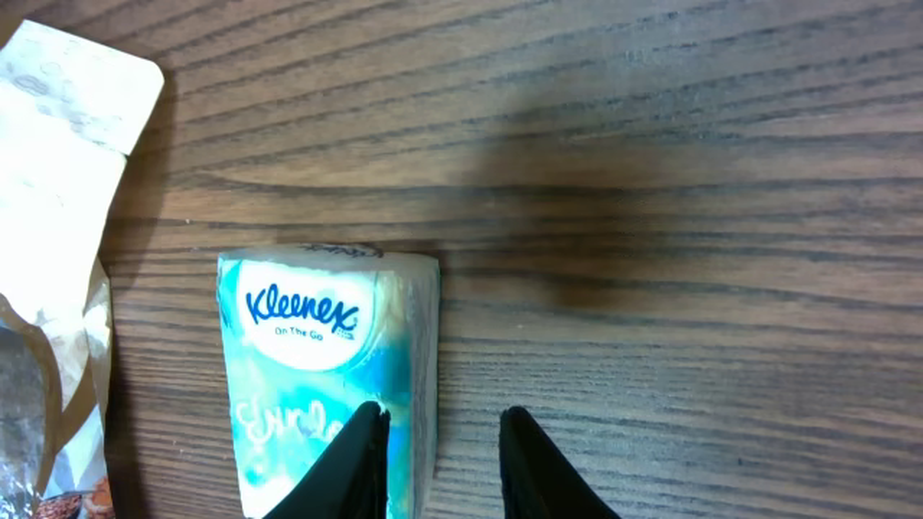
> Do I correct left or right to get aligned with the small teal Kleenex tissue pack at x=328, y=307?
left
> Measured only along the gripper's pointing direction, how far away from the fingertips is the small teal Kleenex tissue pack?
18 millimeters
